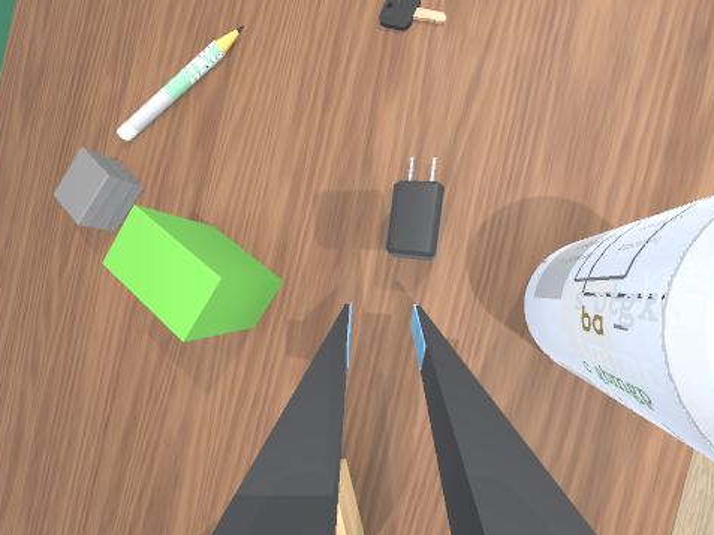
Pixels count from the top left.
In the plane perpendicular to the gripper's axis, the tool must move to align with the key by 19 mm to the right and 136 mm up.
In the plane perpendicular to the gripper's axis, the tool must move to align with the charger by 20 mm to the right and 29 mm up.
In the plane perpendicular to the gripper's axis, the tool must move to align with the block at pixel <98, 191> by 214 mm to the left and 26 mm up.
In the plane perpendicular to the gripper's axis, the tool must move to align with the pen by 159 mm to the left and 96 mm up.
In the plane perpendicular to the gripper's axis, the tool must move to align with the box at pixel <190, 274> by 100 mm to the left and 4 mm up.
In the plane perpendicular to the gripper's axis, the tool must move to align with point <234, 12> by 114 mm to the left and 147 mm up.
